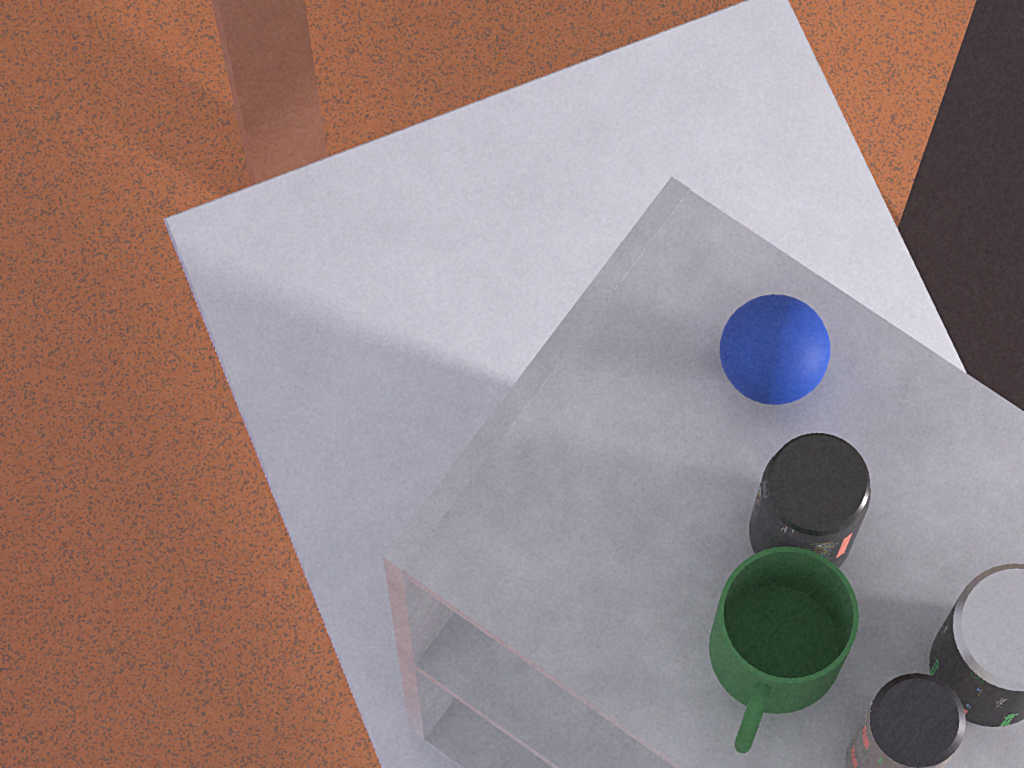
the mug at <781, 633> depth (feet): 5.9
the jar at <812, 497> depth (feet): 5.7
the ball at <775, 349> depth (feet): 5.9
the spot at pixel <505, 765> depth (feet): 7.6
the can at <909, 725> depth (feet): 5.5
the spot at pixel <387, 432> depth (feet): 7.9
the spot at pixel <355, 727> z distance from camera (feet): 10.5
true distance the can at <909, 725> to the ball at <775, 349> (feet): 0.8
